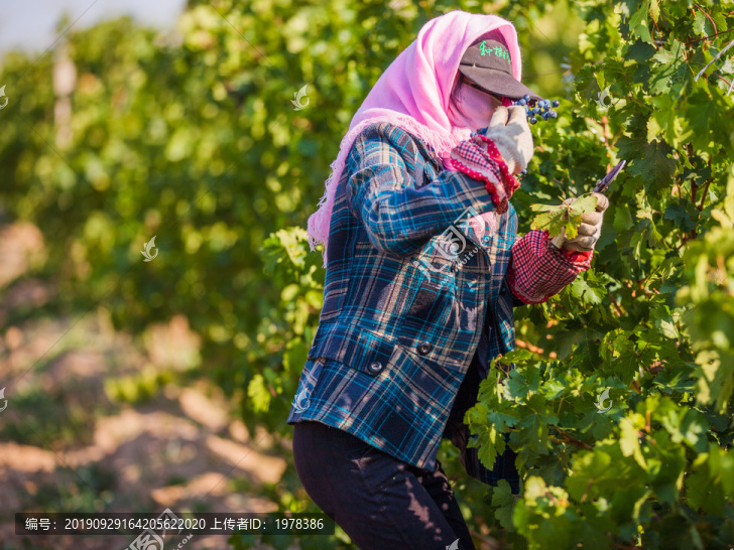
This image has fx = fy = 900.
What depth would a depth sensor at the camera report for the blue plaid shirt at pixel (408, 302)?
Answer: 1.56 meters.
Could you check if the cap brim at pixel (498, 83) is closer to the camera than 0.99 meters?
Answer: No.
Is the pink headscarf at pixel (419, 100) at less than 2.1 meters from the camera?
Answer: Yes.
Tell me the distance from the viewpoint to the spot at (638, 175).
Answer: 1.65 meters.
Find the depth of the spot at (565, 131).
Answer: 2.07 meters.
Along the viewing direction, how far away is the spot at (437, 83)?
Answer: 1.65 meters.
